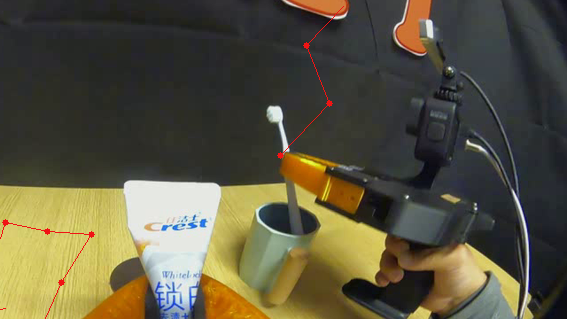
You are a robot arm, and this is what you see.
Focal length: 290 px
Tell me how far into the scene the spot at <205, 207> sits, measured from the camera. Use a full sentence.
In this image, the depth of the spot at <205, 207> is roughly 4.3 in.
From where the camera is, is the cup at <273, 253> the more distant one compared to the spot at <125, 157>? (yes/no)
No.
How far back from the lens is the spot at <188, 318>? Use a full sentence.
Judging by eye, the spot at <188, 318> is 3.6 in from the camera.
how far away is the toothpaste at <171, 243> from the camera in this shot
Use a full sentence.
Looking through the camera, the toothpaste at <171, 243> is about 4.0 in away.
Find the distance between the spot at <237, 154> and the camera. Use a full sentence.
Seen from the camera, the spot at <237, 154> lies at a depth of 20.8 in.
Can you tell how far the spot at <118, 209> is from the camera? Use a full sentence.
The camera sees the spot at <118, 209> at a depth of 15.9 in.
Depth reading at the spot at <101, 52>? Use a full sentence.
The spot at <101, 52> appears at a camera distance of 12.1 in.
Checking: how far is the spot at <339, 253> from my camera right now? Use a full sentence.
The distance from the camera to the spot at <339, 253> is 18.5 in.
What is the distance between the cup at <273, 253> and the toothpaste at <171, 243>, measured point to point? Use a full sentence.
The actual distance between the cup at <273, 253> and the toothpaste at <171, 243> is close to 8.8 in.
